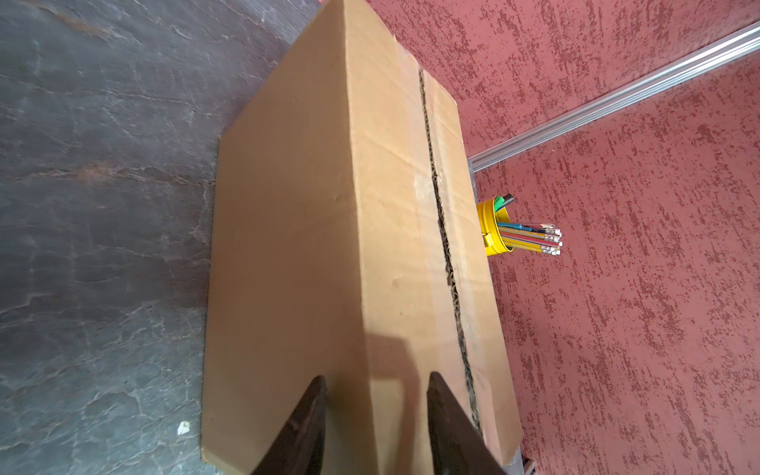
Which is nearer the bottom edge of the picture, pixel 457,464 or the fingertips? pixel 457,464
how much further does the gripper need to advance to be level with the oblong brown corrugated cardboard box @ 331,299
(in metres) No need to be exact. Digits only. 0.02
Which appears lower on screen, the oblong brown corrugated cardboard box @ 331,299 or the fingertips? the fingertips
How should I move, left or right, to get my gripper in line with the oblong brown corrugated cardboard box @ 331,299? left
